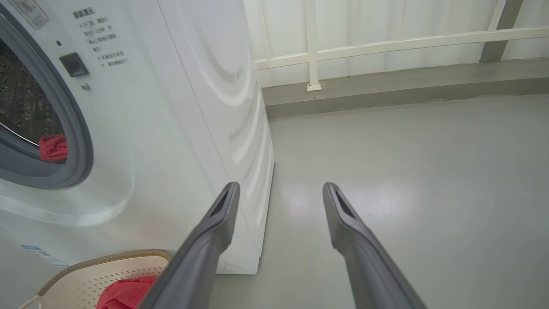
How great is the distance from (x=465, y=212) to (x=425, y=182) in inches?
4.97

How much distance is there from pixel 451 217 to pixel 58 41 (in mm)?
772

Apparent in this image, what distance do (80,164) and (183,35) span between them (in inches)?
9.56

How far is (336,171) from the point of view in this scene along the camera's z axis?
0.72 meters

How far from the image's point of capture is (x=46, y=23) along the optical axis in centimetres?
18.6

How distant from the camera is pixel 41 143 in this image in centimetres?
38.5

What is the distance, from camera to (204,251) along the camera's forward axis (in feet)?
0.23

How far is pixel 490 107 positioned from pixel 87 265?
143.3cm

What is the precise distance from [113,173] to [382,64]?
4.308ft

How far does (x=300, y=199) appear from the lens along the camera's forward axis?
2.139ft

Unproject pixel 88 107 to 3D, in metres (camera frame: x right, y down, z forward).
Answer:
(-0.219, -0.077, 0.243)

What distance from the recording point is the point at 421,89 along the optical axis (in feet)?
3.06

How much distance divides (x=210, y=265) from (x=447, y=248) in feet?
1.92

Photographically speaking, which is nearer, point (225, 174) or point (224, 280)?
point (225, 174)

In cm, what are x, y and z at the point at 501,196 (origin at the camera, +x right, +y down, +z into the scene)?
(60.2, 6.6, 52.9)

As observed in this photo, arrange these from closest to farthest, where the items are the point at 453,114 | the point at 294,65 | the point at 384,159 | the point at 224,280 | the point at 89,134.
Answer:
the point at 89,134 < the point at 224,280 < the point at 384,159 < the point at 453,114 < the point at 294,65

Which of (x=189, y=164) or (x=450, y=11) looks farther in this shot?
(x=450, y=11)

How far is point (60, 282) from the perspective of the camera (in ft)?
1.34

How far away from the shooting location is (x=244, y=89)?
1.543 ft

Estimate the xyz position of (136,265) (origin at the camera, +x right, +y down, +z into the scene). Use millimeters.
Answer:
(-285, 196, 433)

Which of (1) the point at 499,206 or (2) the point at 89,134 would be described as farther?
(1) the point at 499,206

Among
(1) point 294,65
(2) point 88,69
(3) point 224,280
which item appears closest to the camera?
(2) point 88,69

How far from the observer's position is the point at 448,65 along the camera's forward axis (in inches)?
42.51
